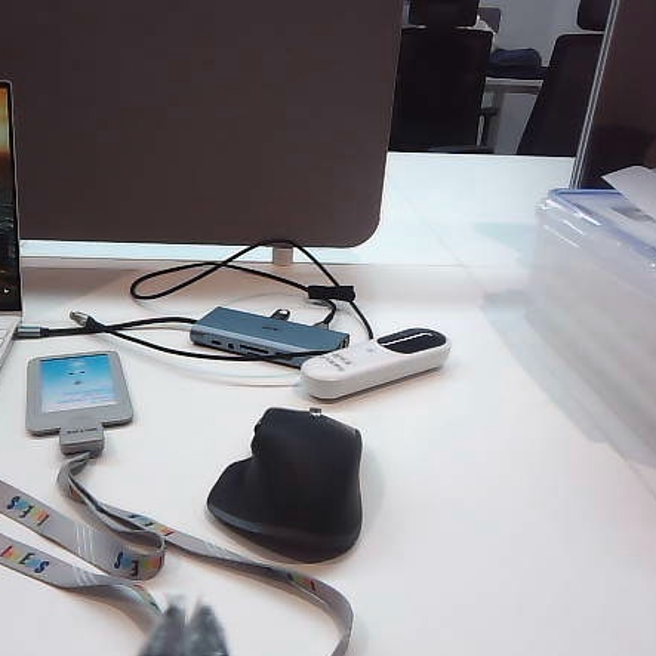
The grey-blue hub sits 44.5 cm from the gripper's fingertips.
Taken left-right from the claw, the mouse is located 2.7 cm right.
